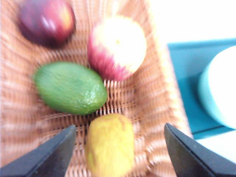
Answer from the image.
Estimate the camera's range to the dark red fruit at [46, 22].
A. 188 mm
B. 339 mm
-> A
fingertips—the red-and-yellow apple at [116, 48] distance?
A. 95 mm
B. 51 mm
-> A
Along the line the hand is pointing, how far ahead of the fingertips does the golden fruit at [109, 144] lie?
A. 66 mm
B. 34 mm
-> B
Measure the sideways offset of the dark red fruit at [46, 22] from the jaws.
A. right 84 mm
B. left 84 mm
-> B
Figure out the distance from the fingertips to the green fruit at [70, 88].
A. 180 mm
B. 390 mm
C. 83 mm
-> C
